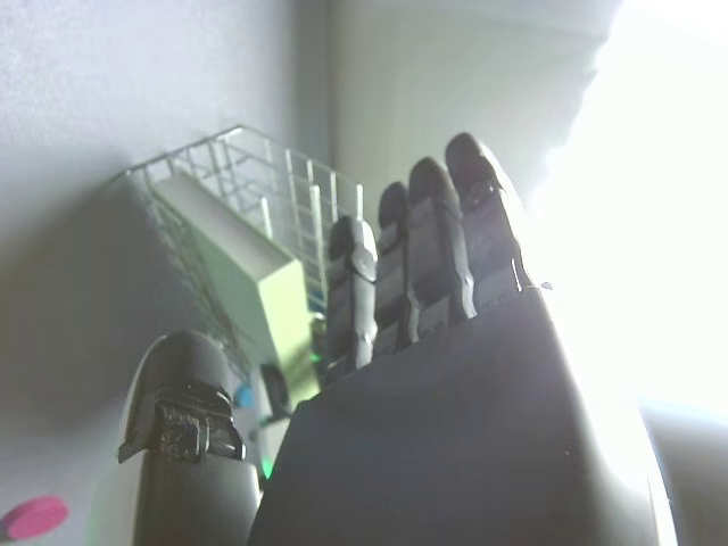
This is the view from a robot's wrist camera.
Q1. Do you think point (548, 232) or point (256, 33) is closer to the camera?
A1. point (256, 33)

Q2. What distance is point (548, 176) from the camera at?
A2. 42.2 centimetres

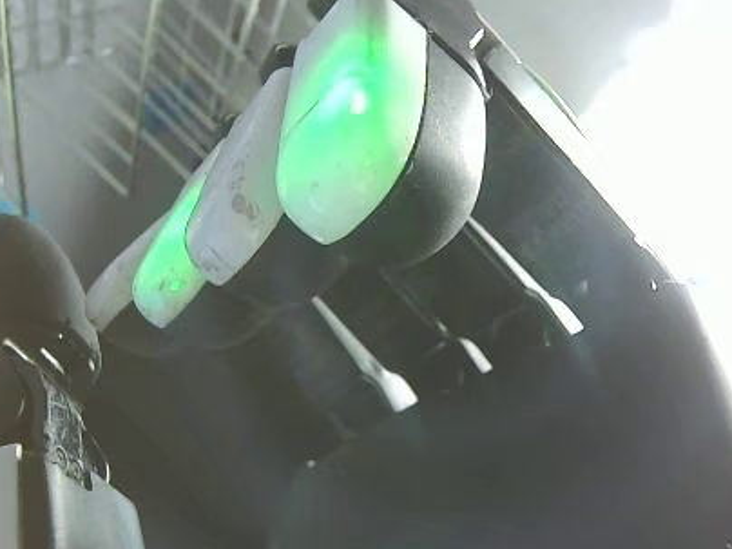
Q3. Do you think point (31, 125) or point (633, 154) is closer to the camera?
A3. point (633, 154)

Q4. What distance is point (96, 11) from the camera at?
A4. 48.5 centimetres

